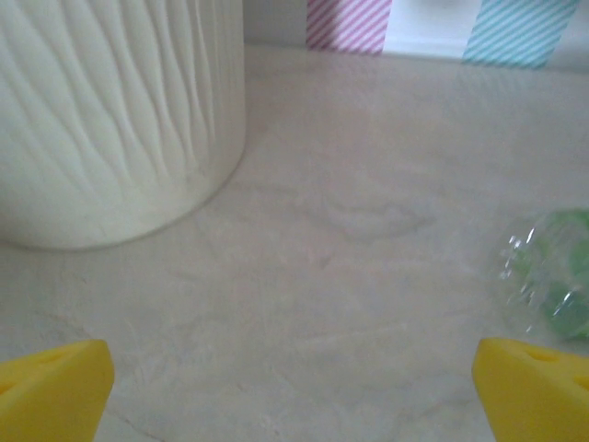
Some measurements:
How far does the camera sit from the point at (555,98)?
Approx. 13.6 in

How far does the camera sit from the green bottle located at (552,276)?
Approx. 7.0 in

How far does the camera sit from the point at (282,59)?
Approx. 15.6 in

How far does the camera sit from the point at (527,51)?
Approx. 15.0 in

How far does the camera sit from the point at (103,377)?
Approx. 3.5 in

